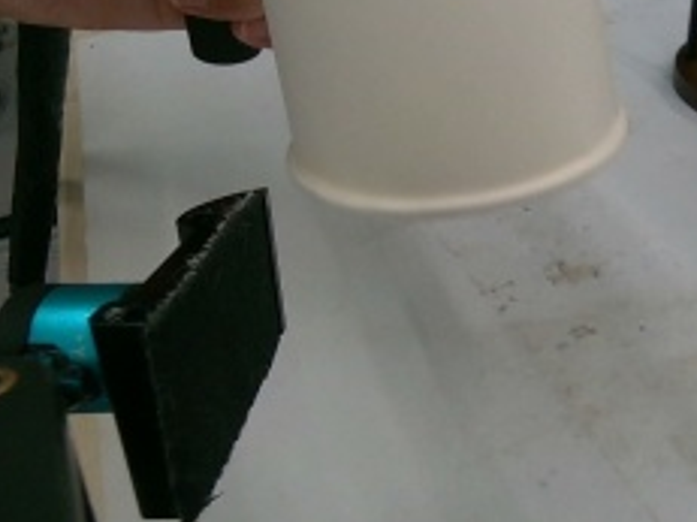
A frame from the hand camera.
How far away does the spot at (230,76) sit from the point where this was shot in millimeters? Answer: roughly 424 millimeters
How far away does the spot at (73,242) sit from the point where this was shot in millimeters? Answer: roughly 317 millimeters
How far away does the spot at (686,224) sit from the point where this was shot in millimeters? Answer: roughly 253 millimeters
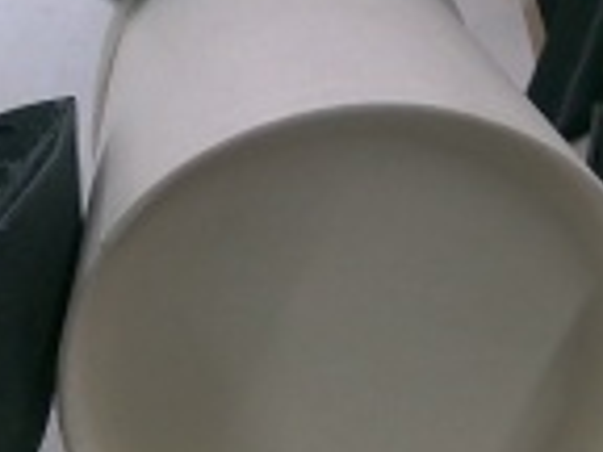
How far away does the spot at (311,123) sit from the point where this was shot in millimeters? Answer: roughly 78 millimeters
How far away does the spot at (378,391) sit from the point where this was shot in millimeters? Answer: roughly 87 millimeters
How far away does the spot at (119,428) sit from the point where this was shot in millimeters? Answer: roughly 85 millimeters
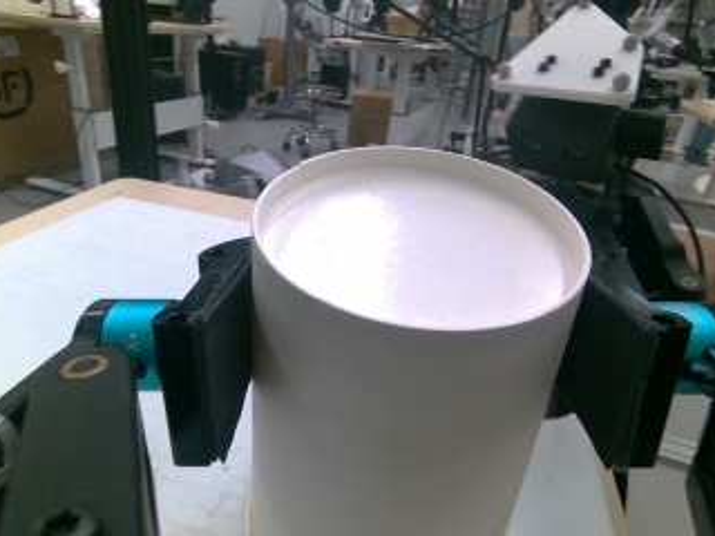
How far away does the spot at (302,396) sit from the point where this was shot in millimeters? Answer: roughly 81 millimeters
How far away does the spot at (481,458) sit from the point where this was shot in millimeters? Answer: roughly 83 millimeters
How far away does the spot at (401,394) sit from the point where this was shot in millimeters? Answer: roughly 74 millimeters
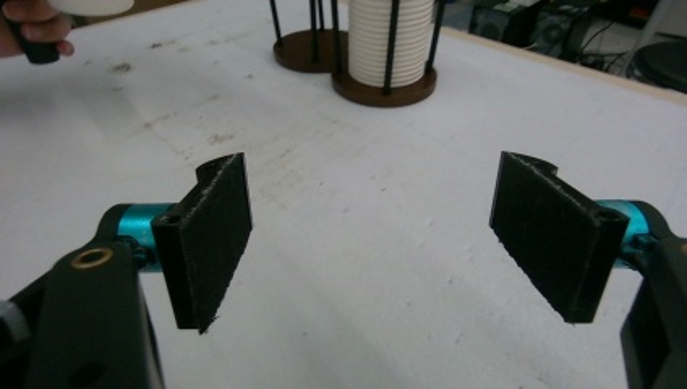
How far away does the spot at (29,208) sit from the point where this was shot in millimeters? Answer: roughly 243 millimeters
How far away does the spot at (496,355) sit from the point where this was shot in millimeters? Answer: roughly 165 millimeters
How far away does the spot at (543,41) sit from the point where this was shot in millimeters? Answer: roughly 1536 millimeters
